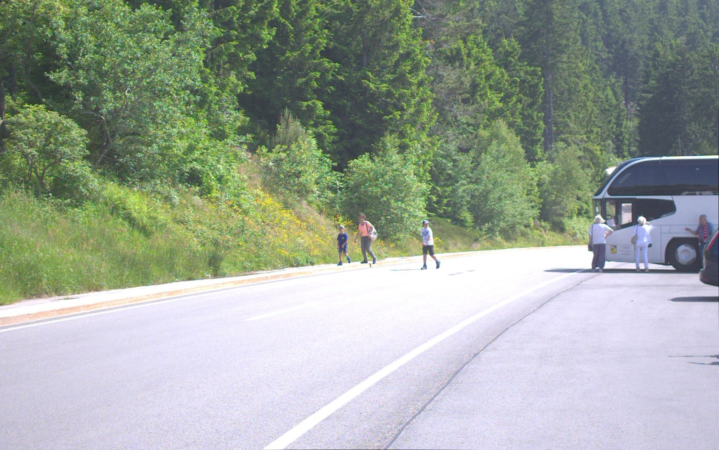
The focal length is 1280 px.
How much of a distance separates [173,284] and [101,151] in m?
4.86

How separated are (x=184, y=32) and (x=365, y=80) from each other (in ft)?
70.2

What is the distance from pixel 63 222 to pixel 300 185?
22562 millimetres

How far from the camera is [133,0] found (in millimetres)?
38822

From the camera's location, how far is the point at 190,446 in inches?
336

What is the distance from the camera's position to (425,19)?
7992 centimetres

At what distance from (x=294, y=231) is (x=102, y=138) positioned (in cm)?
1350

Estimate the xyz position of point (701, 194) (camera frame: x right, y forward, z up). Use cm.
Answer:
(1010, 3766, 76)

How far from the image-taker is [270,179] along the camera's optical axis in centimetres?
5018

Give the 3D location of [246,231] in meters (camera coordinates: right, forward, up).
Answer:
(-3.54, 41.10, -0.34)

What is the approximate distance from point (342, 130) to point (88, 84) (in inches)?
1121

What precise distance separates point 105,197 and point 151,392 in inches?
923

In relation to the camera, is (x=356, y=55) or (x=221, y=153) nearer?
(x=221, y=153)

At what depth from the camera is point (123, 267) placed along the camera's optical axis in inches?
1192

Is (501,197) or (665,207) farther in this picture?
(501,197)

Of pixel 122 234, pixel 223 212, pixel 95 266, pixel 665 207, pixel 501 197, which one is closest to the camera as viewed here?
pixel 95 266

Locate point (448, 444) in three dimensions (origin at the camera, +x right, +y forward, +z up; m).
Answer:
(0.59, 8.38, -1.45)

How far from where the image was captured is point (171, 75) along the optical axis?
1436 inches

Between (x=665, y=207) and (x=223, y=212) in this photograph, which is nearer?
(x=665, y=207)

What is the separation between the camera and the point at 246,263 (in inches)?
1502

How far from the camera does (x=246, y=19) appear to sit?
56927 mm

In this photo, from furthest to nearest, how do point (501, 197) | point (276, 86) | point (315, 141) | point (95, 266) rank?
point (501, 197), point (276, 86), point (315, 141), point (95, 266)

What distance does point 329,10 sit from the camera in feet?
229
